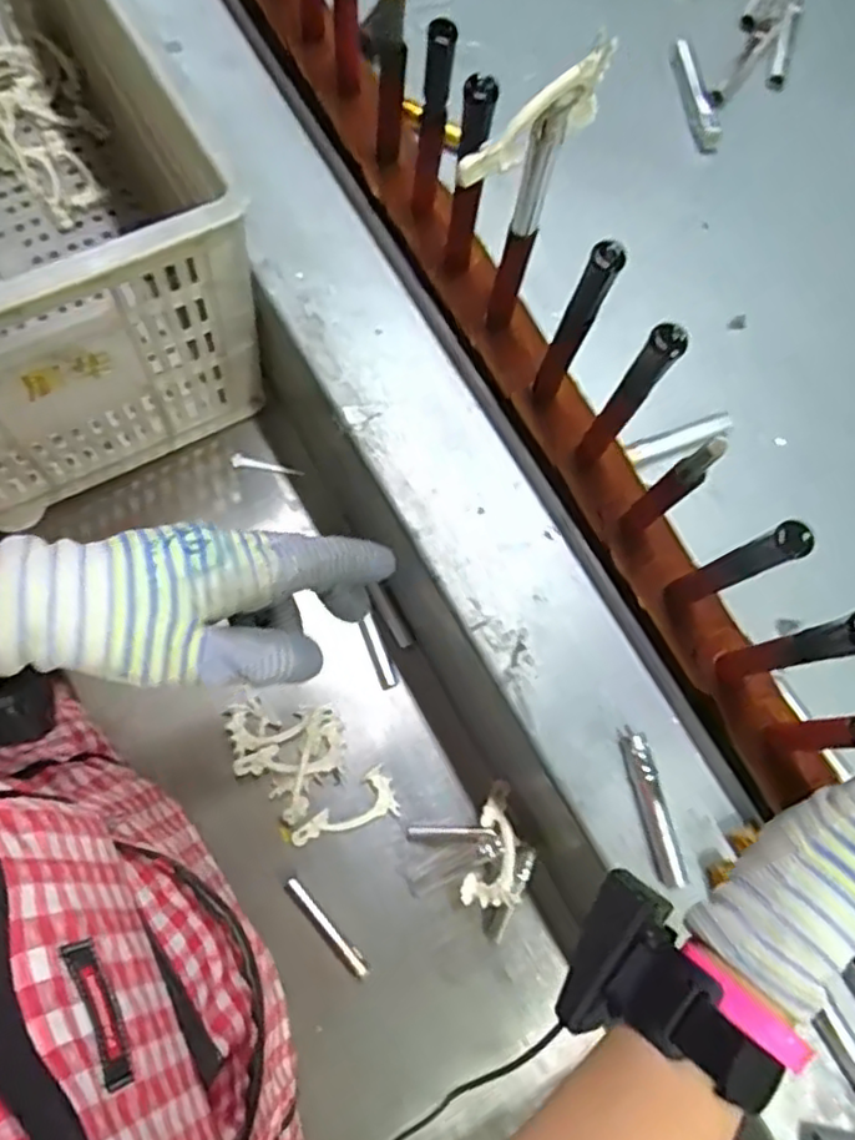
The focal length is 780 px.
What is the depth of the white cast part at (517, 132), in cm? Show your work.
Edges: (455, 177), (614, 51)
Physical size ≈ 9.1 cm
Size in the image = sqrt((614 - 455)^2 + (177 - 51)^2) = 203 px
Distance = focal length * physical size / size in the image = 780 * 9.1 / 203 = 35.0 cm
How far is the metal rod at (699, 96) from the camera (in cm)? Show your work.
Edges: (678, 39), (713, 153)
Physical size ≈ 9.0 cm
Size in the image = sqrt((713 - 678)^2 + (153 - 39)^2) = 119 px
Distance = focal length * physical size / size in the image = 780 * 9.0 / 119 = 59.0 cm
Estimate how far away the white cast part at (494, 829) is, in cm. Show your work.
Edges: (496, 782), (496, 908)
Physical size ≈ 9.4 cm
Size in the image = 908 - 782 = 126 px
Distance = focal length * physical size / size in the image = 780 * 9.4 / 126 = 58.2 cm
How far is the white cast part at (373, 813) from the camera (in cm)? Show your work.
Edges: (289, 834), (398, 801)
Physical size ≈ 9.1 cm
Size in the image = sqrt((398 - 289)^2 + (834 - 801)^2) = 114 px
Distance = focal length * physical size / size in the image = 780 * 9.1 / 114 = 62.3 cm
